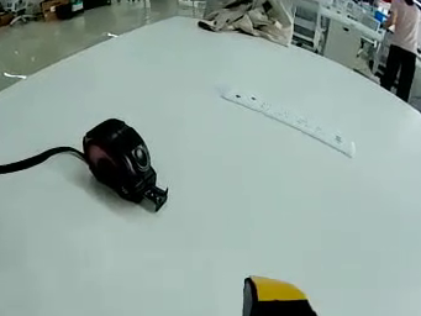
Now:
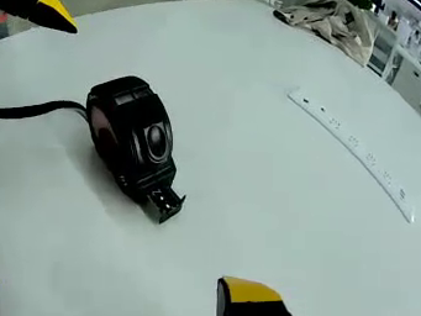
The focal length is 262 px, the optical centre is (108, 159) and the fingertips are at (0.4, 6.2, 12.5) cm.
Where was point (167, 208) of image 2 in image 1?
[158, 200]
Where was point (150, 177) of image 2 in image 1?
[141, 182]
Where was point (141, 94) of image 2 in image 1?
[122, 129]
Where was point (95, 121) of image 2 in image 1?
[94, 155]
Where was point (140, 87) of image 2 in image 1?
[120, 125]
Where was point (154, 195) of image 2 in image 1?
[147, 194]
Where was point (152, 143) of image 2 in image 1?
[138, 159]
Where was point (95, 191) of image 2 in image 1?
[103, 203]
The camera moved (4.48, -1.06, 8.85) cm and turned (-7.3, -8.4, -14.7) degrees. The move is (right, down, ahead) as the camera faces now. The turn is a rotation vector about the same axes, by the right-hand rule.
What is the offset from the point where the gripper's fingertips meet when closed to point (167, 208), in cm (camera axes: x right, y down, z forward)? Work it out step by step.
In image 1: (158, 200)
Lens distortion: small
With the camera's turn undone = (158, 200) rotated by (7.3, 8.4, 14.7) degrees = (190, 184)
Disparity in y = 184 − 208 = -24 px
Pixels from centre = 184 − 159 = 25 px
Depth = (focal length × move down − pixels from centre × move ahead) ÷ disparity = (262 × (-1.06) − 25 × 8.85) ÷ (-24) = (-277.72 − 221.25) ÷ (-24) = -498.97 ÷ (-24) = 20.8 cm
Right of the camera ≈ 4.8 cm
Down from the camera ≈ 4.0 cm
Offset = (right, down, depth) − fingertips = (4.8, 4.0, 20.8) − (0.4, 6.2, 12.5) = (4.4, -2.2, 8.3) cm
Would closing now pinch that exact spot? no
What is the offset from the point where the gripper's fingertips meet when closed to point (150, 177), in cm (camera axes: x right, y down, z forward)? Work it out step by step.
In image 1: (141, 182)
Lens distortion: small
With the camera's turn undone = (141, 182) rotated by (7.3, 8.4, 14.7) degrees = (178, 162)
Disparity in x = 178 − 150 = 28 px
Pixels from centre = 178 − 108 = 70 px
Depth = (focal length × move right − pixels from centre × move ahead) ÷ disparity = (262 × 4.48 − 70 × 8.85) ÷ 28 = (1173.76 − 619.5) ÷ 28 = 554.26 ÷ 28 = 19.8 cm
Right of the camera = (x − centre x) × depth ÷ focal length = (150 − 108) × 19.8 ÷ 262 = 3.2 cm
Down from the camera = (y − centre y) × depth ÷ focal length = (177 − 159) × 19.8 ÷ 262 = 1.4 cm
Offset = (right, down, depth) − fingertips = (3.2, 1.4, 19.8) − (0.4, 6.2, 12.5) = (2.8, -4.8, 7.3) cm
Would closing now pinch that exact spot? no
